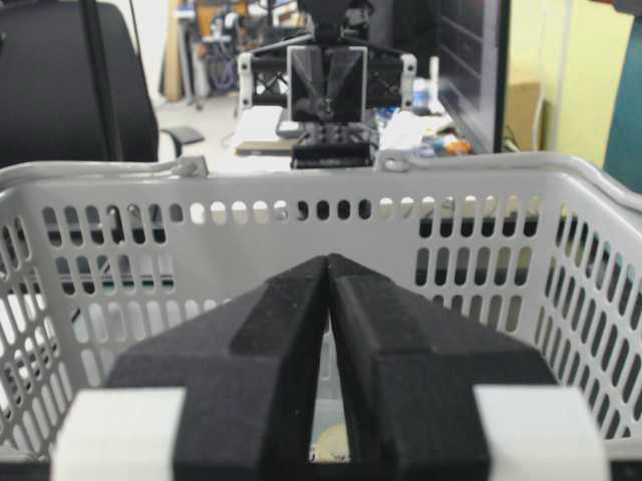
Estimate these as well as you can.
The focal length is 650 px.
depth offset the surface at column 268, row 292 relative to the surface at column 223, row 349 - 30 mm
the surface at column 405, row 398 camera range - 81 mm
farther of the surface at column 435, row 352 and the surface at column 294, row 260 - the surface at column 294, row 260
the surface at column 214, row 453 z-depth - 78 mm
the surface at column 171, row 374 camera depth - 83 mm
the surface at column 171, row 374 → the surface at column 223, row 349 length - 9 mm
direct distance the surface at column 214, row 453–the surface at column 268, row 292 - 45 mm
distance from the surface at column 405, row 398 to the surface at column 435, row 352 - 9 mm
